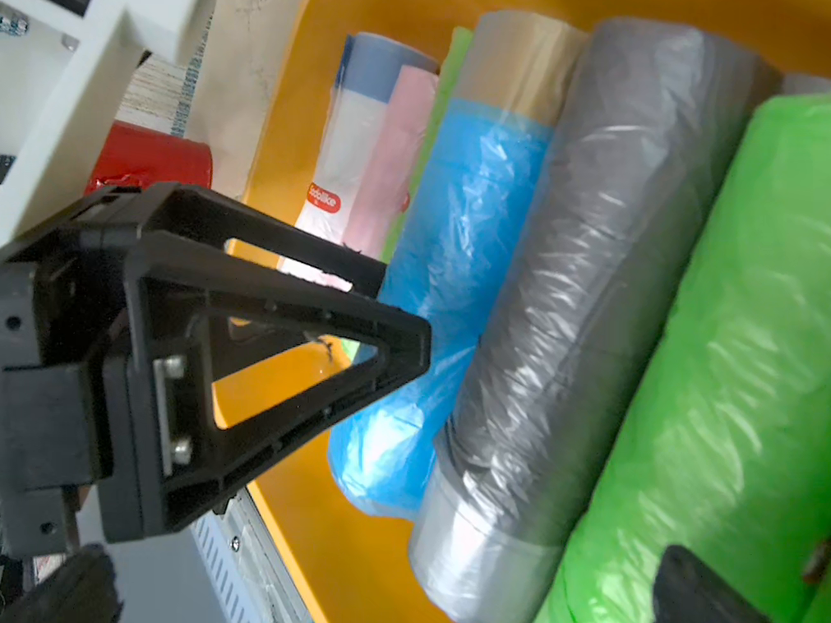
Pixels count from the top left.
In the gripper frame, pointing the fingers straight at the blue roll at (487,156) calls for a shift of 3.0 cm right and 4.0 cm up.
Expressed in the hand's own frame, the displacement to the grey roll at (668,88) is 6.3 cm right, 6.4 cm up and 6.5 cm forward.
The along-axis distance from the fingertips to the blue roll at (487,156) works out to 9.8 cm.
